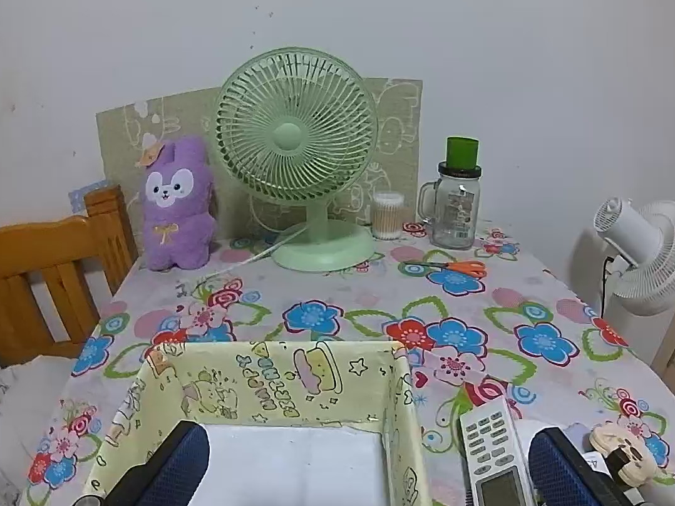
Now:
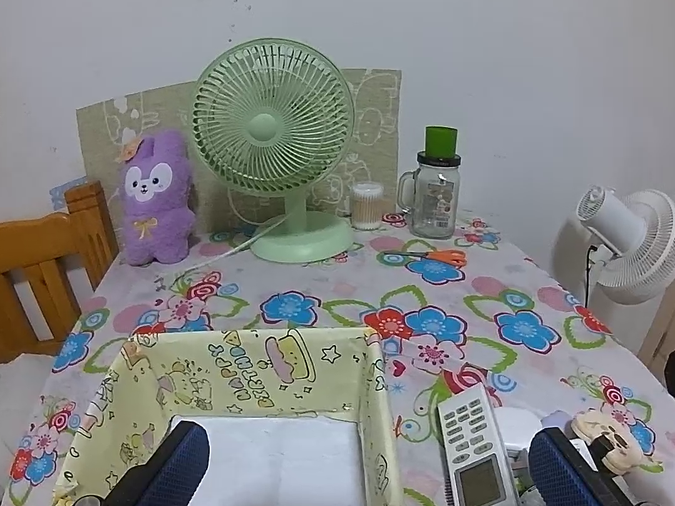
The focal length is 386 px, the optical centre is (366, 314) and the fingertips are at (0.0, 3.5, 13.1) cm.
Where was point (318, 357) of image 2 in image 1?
[345, 370]
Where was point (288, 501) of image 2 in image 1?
out of view
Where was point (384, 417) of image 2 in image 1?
[413, 431]
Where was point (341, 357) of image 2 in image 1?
[368, 369]
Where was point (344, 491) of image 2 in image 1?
[368, 501]
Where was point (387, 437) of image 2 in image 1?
[416, 451]
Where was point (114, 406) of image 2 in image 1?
[141, 414]
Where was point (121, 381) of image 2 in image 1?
[147, 389]
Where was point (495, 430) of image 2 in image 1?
[516, 443]
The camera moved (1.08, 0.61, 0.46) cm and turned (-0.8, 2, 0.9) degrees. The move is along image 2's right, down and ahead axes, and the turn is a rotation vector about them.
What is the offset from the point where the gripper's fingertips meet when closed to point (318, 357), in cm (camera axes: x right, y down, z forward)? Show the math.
In image 1: (345, 370)
Lens distortion: too large to triangulate
Depth by eye ≈ 28.3 cm
Right of the camera = (x - centre x) · depth / focal length = (318 - 366) · 28.3 / 386 = -3.5 cm
Down from the camera = (y - centre y) · depth / focal length = (357 - 314) · 28.3 / 386 = 3.2 cm
Offset = (right, down, depth) - fingertips = (-3.5, 3.2, 28.3) - (0.0, 3.5, 13.1) = (-3.5, -0.3, 15.2) cm
Between the fingers? no
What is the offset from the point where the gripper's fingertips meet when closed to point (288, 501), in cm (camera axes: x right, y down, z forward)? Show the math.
In image 1: out of view, so can't triangulate
Depth by eye ≈ 25.5 cm
Right of the camera ≈ -5.7 cm
Down from the camera ≈ 13.7 cm
Offset = (right, down, depth) - fingertips = (-5.7, 13.7, 25.5) - (0.0, 3.5, 13.1) = (-5.7, 10.2, 12.4) cm
Between the fingers? no
